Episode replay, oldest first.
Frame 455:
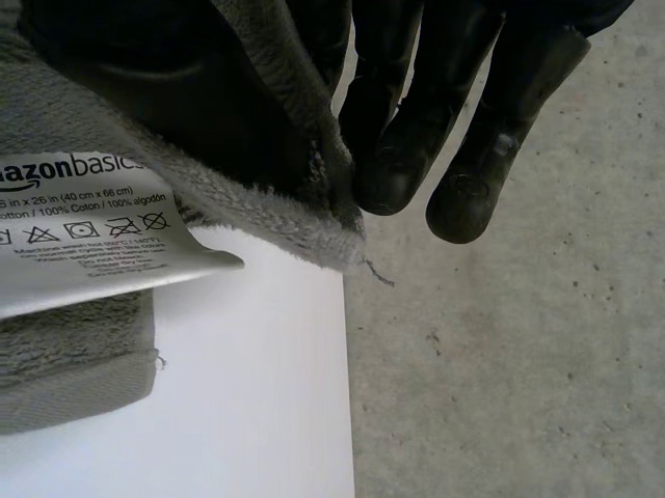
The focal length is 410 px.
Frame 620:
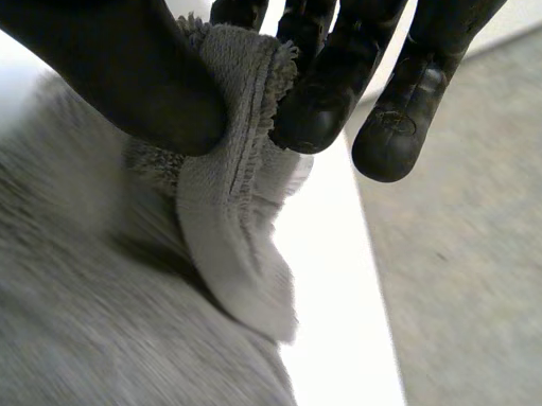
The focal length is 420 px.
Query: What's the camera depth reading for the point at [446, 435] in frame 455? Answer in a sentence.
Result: In camera coordinates, the point at [446, 435] in frame 455 has a depth of 18.4 inches.
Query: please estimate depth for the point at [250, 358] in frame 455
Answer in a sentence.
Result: From where the picture was taken, the point at [250, 358] in frame 455 is about 13.1 inches away.
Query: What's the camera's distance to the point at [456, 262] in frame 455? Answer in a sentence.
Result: Looking through the camera, the point at [456, 262] in frame 455 is about 18.9 inches away.
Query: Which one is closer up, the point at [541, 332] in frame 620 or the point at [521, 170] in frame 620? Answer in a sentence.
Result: Of the point at [541, 332] in frame 620 and the point at [521, 170] in frame 620, the lower depth value goes to the point at [541, 332] in frame 620.
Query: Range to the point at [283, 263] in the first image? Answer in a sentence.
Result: The estimated depth of the point at [283, 263] in the first image from the camera is 15.5 inches.
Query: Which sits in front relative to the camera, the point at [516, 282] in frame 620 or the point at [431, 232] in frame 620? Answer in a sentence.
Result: The point at [516, 282] in frame 620 and the point at [431, 232] in frame 620 differ in depth, and the closer of them is the point at [516, 282] in frame 620.
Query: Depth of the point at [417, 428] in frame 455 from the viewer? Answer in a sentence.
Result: The point at [417, 428] in frame 455 sits 18.8 inches from the camera.
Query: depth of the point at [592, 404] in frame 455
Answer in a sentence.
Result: Along the camera's viewing axis, the point at [592, 404] in frame 455 is 16.9 inches out.
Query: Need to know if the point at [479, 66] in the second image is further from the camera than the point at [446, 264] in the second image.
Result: Yes.
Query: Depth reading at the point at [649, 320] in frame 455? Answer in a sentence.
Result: The camera's distance to the point at [649, 320] in frame 455 comes out to 16.5 inches.
